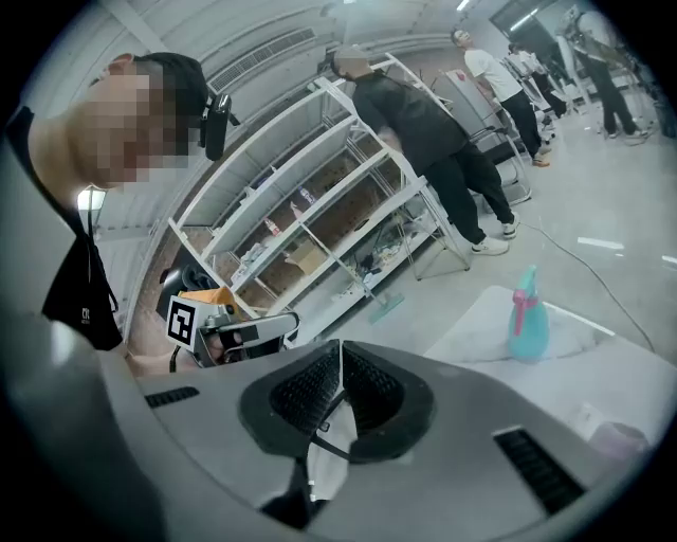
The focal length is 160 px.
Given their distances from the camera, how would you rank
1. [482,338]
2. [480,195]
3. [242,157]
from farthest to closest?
[480,195] > [242,157] > [482,338]

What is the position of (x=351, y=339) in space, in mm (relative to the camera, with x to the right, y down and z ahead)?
(81, 645, 1333)

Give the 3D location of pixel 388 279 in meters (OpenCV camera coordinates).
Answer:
(0.485, 0.148, 1.639)

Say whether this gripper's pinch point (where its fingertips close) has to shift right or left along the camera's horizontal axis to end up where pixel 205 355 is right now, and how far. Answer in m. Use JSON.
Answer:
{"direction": "left", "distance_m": 0.166}

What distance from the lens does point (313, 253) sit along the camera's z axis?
4.455 feet

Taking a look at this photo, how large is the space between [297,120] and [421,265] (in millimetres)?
1858

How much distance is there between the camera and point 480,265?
2.904ft

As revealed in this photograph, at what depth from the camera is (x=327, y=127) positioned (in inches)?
63.32

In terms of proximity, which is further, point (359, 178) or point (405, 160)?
point (359, 178)

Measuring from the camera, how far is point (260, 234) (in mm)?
1816

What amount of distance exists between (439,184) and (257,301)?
230.6 centimetres

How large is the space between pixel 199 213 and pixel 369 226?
1.70 m

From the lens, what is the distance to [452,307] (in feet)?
2.79

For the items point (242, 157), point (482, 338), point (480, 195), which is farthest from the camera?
point (480, 195)

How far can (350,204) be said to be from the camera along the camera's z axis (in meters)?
1.90

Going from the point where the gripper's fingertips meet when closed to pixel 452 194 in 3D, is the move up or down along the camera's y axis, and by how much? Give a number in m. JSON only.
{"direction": "up", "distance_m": 0.451}

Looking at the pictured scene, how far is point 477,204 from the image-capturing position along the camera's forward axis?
137.6 centimetres

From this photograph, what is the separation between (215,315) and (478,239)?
4.372 feet

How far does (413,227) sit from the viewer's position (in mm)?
1606

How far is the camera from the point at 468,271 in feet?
3.08

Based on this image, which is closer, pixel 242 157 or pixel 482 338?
pixel 482 338

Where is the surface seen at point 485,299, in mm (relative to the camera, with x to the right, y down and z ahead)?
(375, 88, 336)

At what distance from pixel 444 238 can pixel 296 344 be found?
1847 millimetres

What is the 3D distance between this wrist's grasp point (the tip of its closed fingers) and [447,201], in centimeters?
101.5

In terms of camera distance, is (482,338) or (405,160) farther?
(405,160)

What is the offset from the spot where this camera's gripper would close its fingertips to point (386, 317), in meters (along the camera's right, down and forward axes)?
(0.365, 0.362, 1.135)

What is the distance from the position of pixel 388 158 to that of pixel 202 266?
7.945ft
